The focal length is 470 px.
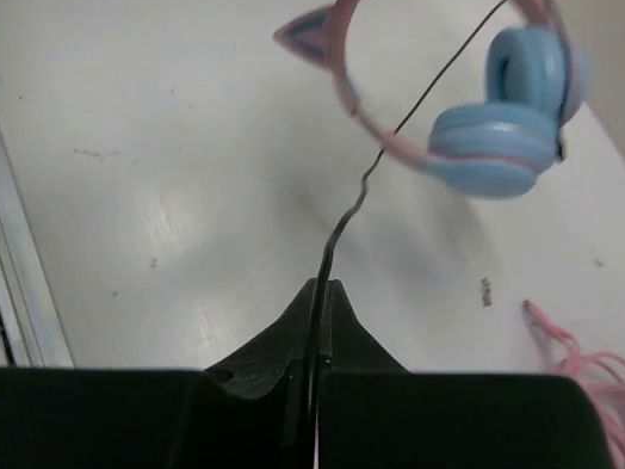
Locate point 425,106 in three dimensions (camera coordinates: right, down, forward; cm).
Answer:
(13.8, -15.7, 56.5)

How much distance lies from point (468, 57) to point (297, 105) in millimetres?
260

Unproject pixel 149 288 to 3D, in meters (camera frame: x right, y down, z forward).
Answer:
(-0.143, 0.047, 0.421)

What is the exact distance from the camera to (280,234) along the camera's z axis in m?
0.466

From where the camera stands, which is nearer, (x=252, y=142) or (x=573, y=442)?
(x=573, y=442)

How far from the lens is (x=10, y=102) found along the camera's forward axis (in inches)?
17.88

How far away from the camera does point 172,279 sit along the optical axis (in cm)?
42.8

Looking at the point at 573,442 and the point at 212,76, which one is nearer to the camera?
the point at 573,442

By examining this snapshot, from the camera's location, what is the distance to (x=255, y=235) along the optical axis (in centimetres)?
46.0

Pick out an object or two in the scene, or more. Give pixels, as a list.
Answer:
- thin black cable [420,103]

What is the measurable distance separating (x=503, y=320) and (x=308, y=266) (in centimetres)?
21.7

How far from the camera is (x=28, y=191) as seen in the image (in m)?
0.428

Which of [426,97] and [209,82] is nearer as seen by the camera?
[209,82]

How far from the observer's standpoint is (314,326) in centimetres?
10.2

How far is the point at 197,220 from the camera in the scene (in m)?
0.453

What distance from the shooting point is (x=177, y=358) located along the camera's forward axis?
0.406m

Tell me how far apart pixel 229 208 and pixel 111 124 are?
142 mm

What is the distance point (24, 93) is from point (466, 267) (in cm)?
47.6
